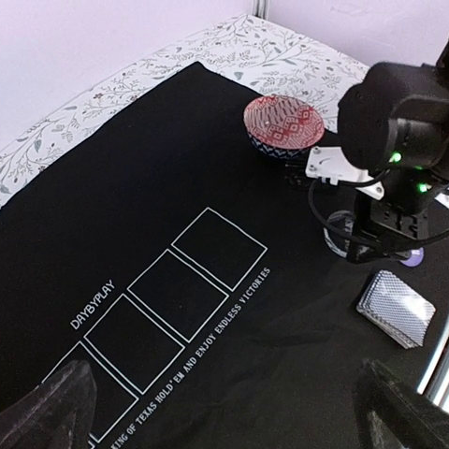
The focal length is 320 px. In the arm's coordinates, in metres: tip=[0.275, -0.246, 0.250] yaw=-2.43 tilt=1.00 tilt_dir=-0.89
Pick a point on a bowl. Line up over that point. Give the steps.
Bowl: pixel (284, 125)
Going straight down, the gripper lands at: (212, 391)
Gap right in the picture: about 0.108 m
Gap up in the picture: about 0.374 m
Picture right, in the arm's axes = (cos(yaw), sin(yaw)) = (cos(-2.43), sin(-2.43)) = (-0.757, -0.653)
Picture up, in the arm's axes = (-sin(yaw), cos(yaw)) = (0.653, -0.757)
Move = gap right * picture right + gap up * picture up = 0.108 * (-0.757, -0.653) + 0.374 * (0.653, -0.757) = (0.162, -0.354) m
Goal = tip + move = (0.275, -0.246) + (0.162, -0.354) = (0.437, -0.600) m
Distance to move = sqrt(0.162^2 + (-0.354)^2) = 0.389 m
Lined up to begin with (within 0.02 m)? 0.389 >= 0.02, so no
